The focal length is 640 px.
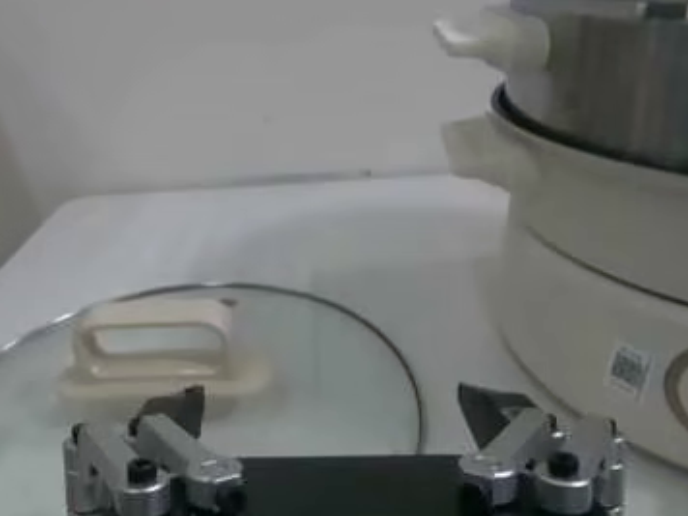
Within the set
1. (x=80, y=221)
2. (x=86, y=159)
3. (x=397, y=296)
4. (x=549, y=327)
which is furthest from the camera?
(x=86, y=159)

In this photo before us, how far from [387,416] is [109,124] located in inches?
18.69

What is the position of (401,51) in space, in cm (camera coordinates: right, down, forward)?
(5.6, -20.8, 64.1)

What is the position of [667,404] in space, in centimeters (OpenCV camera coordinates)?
(14.1, 6.4, 28.8)

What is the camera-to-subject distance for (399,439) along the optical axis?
0.34 metres

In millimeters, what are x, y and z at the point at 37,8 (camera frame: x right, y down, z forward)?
(-307, -250, 609)

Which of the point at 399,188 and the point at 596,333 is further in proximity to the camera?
the point at 399,188

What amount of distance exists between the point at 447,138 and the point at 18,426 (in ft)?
0.97

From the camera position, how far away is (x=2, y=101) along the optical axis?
645 mm

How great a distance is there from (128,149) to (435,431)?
48.5cm

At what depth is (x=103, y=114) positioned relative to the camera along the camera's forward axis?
2.154ft

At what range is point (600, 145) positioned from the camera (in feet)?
0.90

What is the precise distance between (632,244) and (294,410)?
19.3 centimetres

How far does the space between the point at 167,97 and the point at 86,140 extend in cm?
10.4

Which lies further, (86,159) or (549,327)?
(86,159)

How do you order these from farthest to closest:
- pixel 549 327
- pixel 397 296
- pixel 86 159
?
pixel 86 159
pixel 397 296
pixel 549 327

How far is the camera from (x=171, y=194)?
675 mm

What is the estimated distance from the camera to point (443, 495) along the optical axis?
15.8cm

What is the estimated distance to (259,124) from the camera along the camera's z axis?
0.67m

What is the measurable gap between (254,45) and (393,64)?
0.468 feet

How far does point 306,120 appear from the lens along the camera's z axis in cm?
66.9

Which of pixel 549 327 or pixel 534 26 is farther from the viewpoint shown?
pixel 549 327

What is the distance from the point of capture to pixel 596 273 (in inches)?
11.93
